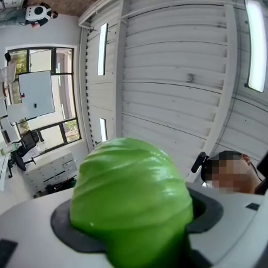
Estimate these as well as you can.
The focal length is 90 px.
farthest of the spot at (199, 99) and the spot at (130, 92):
The spot at (130, 92).
shallower of the spot at (93, 100) and the spot at (66, 133):
The spot at (93, 100).
farther from camera (the spot at (214, 123) vs the spot at (68, 67)):
The spot at (68, 67).
range to the spot at (174, 72):
1.27 metres.
estimated 3D distance, the spot at (199, 99) to the spot at (174, 72):
0.57 metres.
the spot at (68, 67) distance from the spot at (93, 100):
1.60 metres.
